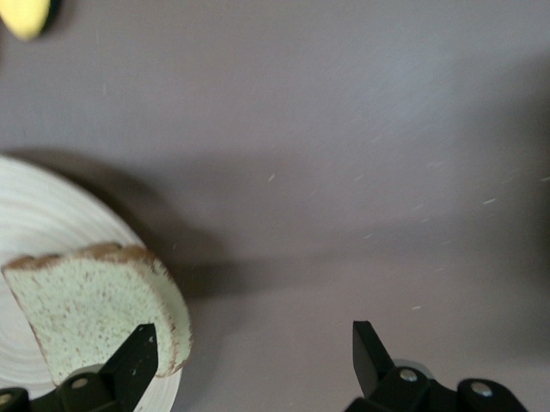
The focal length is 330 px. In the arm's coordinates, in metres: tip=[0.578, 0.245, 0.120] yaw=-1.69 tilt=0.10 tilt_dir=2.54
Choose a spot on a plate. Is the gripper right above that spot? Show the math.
Plate: at (48, 216)
Spot straight below the gripper: (269, 247)
Offset right in the picture ≈ -0.170 m
Offset up in the picture ≈ 0.034 m
Picture right, in the arm's axes = (cos(yaw), sin(yaw)) = (cos(-1.69), sin(-1.69)) = (-0.119, -0.993)
Picture up, in the arm's axes = (-sin(yaw), cos(yaw)) = (0.993, -0.119)
Move = offset right · picture right + offset up · picture up = -0.170 · (-0.119, -0.993) + 0.034 · (0.993, -0.119) = (0.054, 0.165) m
Target = tip + move = (0.578, 0.245) + (0.054, 0.165) = (0.632, 0.410) m
Distance to move = √(0.054² + 0.165²) = 0.174 m
Lined up (within 0.02 m)? 0.174 ≥ 0.02, so no
